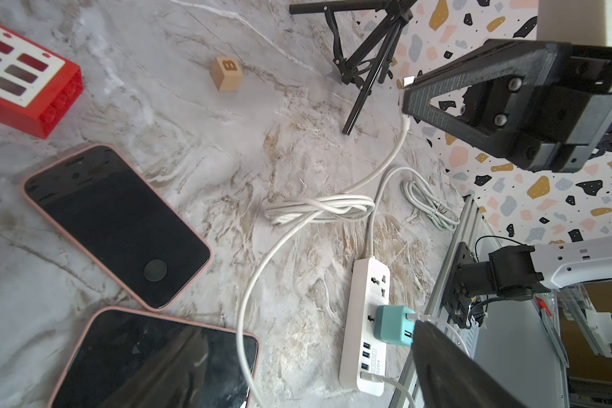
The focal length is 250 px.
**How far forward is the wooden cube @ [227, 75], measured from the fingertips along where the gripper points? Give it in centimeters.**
29.8 centimeters

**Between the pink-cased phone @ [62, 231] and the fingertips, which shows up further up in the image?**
the pink-cased phone @ [62, 231]

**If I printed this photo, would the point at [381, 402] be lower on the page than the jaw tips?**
yes

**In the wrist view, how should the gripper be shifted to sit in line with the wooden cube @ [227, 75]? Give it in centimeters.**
left: 10.9 centimeters; up: 7.5 centimeters

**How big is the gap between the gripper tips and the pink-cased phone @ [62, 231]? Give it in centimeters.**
23.0 centimeters

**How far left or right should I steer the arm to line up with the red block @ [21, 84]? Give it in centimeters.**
left: 23.1 centimeters

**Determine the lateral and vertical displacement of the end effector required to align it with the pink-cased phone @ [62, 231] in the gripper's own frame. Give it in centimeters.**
left: 20.2 centimeters; down: 2.7 centimeters

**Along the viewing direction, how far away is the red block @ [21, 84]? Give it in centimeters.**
19.8 centimeters

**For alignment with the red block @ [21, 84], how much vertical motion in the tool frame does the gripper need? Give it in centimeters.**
up: 7.4 centimeters

